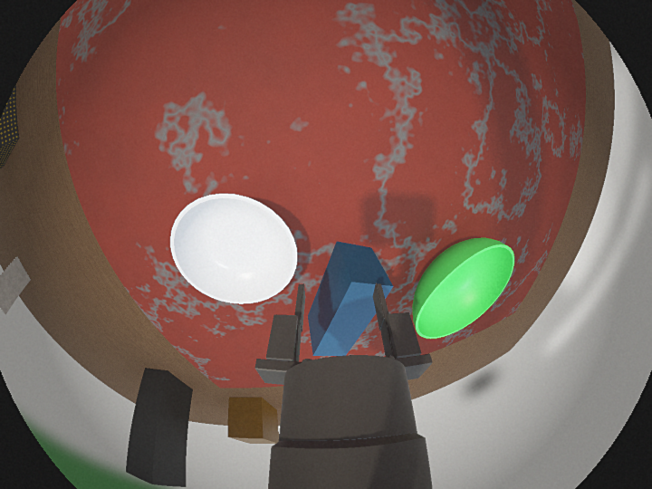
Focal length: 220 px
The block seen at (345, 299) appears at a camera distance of 15.4cm.
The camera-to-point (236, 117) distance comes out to 12.1cm.
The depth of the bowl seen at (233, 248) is 17.1cm.
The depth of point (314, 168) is 15.1cm.
